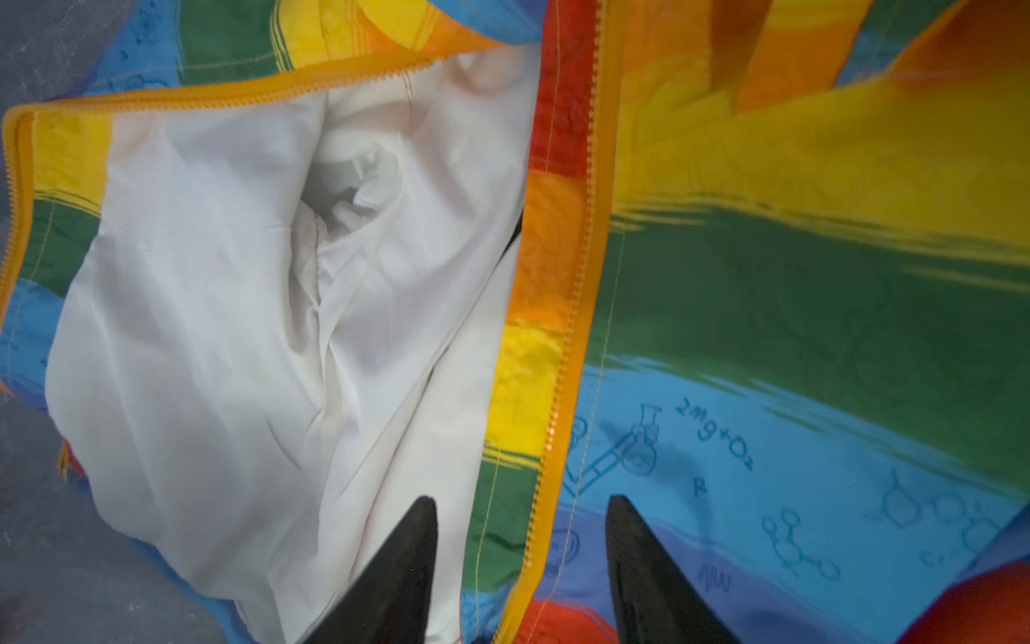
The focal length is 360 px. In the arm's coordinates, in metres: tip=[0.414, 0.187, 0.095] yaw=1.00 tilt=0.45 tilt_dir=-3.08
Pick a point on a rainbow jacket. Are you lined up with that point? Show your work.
Rainbow jacket: pixel (520, 260)
Spot straight below the gripper: (549, 432)
Offset right in the picture ≈ -0.012 m
Offset up in the picture ≈ 0.063 m
Picture right, in the arm's axes = (cos(yaw), sin(yaw)) = (cos(1.00), sin(1.00)) = (0.540, 0.841)
Picture up, in the arm's axes = (-sin(yaw), cos(yaw)) = (-0.841, 0.540)
Move = offset right · picture right + offset up · picture up = -0.012 · (0.540, 0.841) + 0.063 · (-0.841, 0.540) = (-0.059, 0.024) m
Goal = tip + move = (0.414, 0.187) + (-0.059, 0.024) = (0.355, 0.211) m
Distance to move = √((-0.059)² + 0.024²) = 0.064 m
Lined up (within 0.02 m)? 0.064 ≥ 0.02, so no
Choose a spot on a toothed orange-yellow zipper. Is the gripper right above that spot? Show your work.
Toothed orange-yellow zipper: pixel (334, 74)
Spot straight below the gripper: (549, 432)
Offset right in the picture ≈ -0.095 m
Offset up in the picture ≈ 0.137 m
Picture right, in the arm's axes = (cos(yaw), sin(yaw)) = (cos(1.00), sin(1.00)) = (0.540, 0.841)
Picture up, in the arm's axes = (-sin(yaw), cos(yaw)) = (-0.841, 0.540)
Move = offset right · picture right + offset up · picture up = -0.095 · (0.540, 0.841) + 0.137 · (-0.841, 0.540) = (-0.167, -0.006) m
Goal = tip + move = (0.414, 0.187) + (-0.167, -0.006) = (0.247, 0.181) m
Distance to move = √((-0.167)² + (-0.006)²) = 0.167 m
Lined up (within 0.02 m)? 0.167 ≥ 0.02, so no
